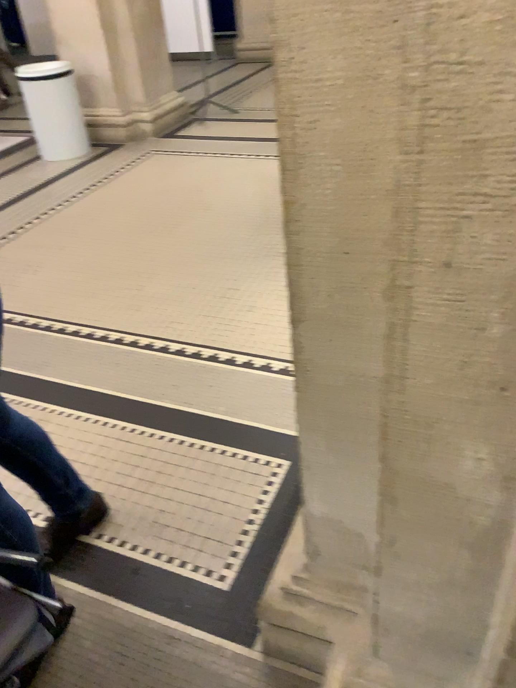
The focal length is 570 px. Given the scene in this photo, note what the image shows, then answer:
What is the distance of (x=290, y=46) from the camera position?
0.67 m

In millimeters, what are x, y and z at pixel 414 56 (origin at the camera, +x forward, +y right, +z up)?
(505, 136, 252)

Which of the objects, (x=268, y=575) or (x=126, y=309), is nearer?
(x=268, y=575)

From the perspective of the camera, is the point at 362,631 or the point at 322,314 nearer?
the point at 322,314

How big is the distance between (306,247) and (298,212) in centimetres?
5

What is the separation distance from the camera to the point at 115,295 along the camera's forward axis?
9.53 ft

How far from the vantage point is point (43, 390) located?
7.50 ft

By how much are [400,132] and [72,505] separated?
1.40 meters

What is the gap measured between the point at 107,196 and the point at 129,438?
263cm

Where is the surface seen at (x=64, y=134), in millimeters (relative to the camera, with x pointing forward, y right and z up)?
(4852, -1648, 1759)

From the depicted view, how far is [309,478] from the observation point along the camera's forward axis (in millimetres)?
1080

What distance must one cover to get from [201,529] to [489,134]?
143 cm

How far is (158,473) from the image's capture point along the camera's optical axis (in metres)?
1.87

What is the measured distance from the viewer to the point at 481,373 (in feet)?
2.09

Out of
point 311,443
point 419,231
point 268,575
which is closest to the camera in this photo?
point 419,231

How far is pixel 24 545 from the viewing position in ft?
3.45

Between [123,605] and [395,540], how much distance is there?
3.07ft

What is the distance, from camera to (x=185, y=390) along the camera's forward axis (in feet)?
7.31

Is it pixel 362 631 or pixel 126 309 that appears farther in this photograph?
pixel 126 309

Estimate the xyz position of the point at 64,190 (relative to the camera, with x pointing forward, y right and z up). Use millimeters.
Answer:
(4332, -1471, 1144)

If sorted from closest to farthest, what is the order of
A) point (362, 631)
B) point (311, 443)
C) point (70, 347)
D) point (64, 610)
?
point (64, 610) → point (311, 443) → point (362, 631) → point (70, 347)

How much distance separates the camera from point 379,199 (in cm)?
74

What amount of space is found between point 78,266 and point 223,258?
2.72 ft
